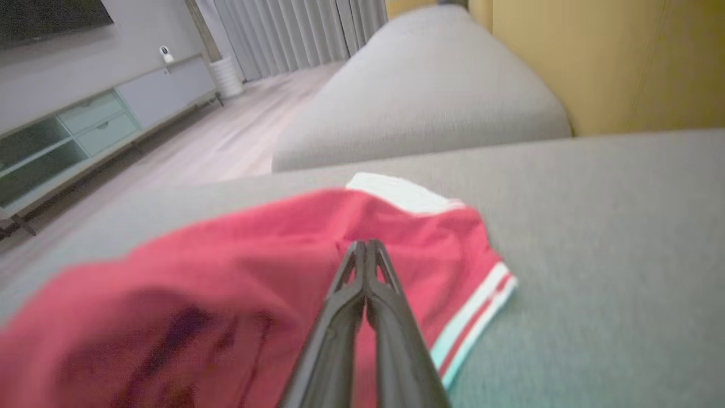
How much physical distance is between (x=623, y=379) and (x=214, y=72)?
3641mm

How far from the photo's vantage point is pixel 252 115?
2.25 metres

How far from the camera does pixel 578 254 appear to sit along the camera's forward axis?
0.16m

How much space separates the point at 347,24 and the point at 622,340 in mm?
3857

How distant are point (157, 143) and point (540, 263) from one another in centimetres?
292.5

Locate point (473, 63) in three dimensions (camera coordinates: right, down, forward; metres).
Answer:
(0.246, -0.365, 0.615)

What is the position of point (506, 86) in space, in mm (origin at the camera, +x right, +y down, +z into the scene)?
(258, -254, 497)

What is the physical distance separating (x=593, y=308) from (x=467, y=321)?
63mm

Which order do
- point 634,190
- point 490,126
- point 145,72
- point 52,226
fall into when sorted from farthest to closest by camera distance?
point 145,72 > point 52,226 > point 490,126 > point 634,190

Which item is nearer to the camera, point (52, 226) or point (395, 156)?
point (395, 156)

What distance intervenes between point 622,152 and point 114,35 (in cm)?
337.0

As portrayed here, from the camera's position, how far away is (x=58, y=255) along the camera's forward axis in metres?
0.37

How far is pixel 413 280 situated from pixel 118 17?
135.09 inches

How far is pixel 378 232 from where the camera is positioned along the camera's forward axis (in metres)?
0.18

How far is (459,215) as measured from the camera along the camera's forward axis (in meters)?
0.19

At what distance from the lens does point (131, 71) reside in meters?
2.33

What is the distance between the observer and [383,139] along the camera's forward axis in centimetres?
49.3

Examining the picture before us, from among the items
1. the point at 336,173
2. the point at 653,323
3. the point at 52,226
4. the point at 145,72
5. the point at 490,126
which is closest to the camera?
the point at 653,323

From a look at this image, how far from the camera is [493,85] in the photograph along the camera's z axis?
502 millimetres

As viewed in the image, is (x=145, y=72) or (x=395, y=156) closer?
(x=395, y=156)

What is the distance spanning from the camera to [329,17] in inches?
123.27

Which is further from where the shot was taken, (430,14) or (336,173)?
(430,14)

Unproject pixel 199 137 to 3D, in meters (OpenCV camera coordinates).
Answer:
(-1.244, -0.680, 2.103)
